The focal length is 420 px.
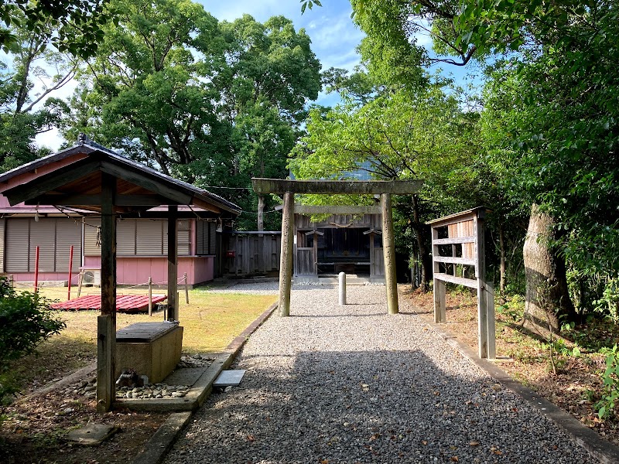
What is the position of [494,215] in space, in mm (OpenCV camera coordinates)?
(4284, -385, 9750)

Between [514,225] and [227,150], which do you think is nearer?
[514,225]

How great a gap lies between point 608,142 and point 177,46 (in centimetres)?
2891

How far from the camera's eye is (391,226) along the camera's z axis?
1059 centimetres

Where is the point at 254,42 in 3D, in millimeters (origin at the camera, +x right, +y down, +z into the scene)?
(-3982, -13617, 30359)

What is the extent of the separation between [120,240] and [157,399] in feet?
45.2

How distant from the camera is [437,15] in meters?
9.66

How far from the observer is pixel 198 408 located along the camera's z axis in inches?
170

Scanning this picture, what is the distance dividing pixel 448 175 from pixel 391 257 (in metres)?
2.47

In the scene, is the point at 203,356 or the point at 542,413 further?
the point at 203,356

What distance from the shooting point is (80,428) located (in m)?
3.67

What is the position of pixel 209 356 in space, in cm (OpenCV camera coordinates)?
(-146, 183, 616)

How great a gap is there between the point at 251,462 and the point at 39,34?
5.66 meters

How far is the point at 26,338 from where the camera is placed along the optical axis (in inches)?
149

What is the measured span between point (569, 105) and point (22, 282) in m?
18.3

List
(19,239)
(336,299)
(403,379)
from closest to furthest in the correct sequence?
(403,379), (336,299), (19,239)

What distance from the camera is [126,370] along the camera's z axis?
471 cm

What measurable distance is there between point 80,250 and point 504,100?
1610 centimetres

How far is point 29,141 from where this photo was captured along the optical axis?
24.6m

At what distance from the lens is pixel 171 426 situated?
12.3 feet

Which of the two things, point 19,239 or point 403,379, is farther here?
point 19,239

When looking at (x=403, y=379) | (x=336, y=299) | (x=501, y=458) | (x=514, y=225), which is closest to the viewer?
(x=501, y=458)

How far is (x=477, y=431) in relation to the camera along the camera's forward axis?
3734 millimetres
